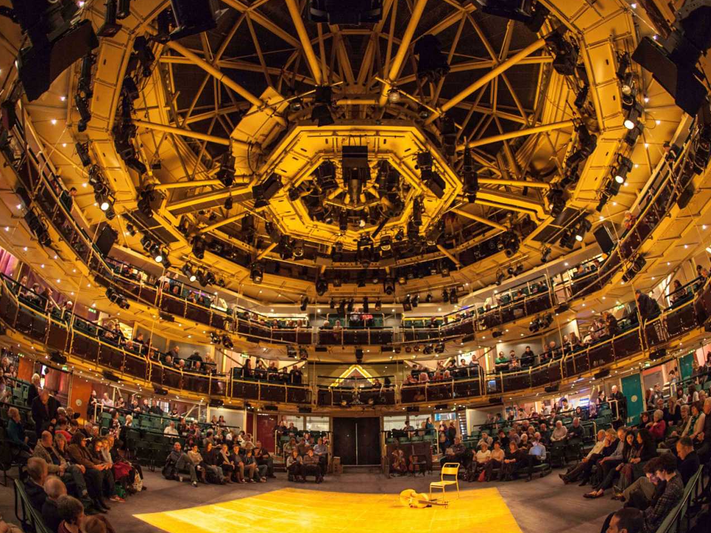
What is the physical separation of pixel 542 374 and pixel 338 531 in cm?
1619

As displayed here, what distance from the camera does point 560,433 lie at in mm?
17099

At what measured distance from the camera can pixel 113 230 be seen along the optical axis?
69.8 feet

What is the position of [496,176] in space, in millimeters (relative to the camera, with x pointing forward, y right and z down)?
(24993, 6205, -3940)

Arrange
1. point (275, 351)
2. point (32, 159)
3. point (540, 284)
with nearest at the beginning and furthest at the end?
point (32, 159), point (540, 284), point (275, 351)

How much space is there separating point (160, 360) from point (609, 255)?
18961 millimetres

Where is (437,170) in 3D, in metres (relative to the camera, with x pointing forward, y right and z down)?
(19.83, 2.86, -3.35)

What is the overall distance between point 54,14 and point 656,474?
9812 mm

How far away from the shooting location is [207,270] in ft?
92.6

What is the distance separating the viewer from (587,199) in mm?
20360

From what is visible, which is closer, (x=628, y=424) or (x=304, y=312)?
(x=628, y=424)

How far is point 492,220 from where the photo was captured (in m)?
28.0

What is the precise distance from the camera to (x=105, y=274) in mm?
22734

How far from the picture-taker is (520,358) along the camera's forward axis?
26163mm

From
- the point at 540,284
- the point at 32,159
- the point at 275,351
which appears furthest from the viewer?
the point at 275,351

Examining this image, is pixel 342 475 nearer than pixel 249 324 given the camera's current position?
Yes

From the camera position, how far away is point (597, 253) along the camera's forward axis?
87.2 feet

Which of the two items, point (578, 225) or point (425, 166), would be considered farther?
point (578, 225)

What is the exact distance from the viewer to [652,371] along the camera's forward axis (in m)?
22.1

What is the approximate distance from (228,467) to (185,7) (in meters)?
12.7

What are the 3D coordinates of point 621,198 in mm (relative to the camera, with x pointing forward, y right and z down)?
(21300, 9992, -2553)

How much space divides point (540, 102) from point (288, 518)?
657 inches

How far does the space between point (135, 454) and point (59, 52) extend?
1238 centimetres
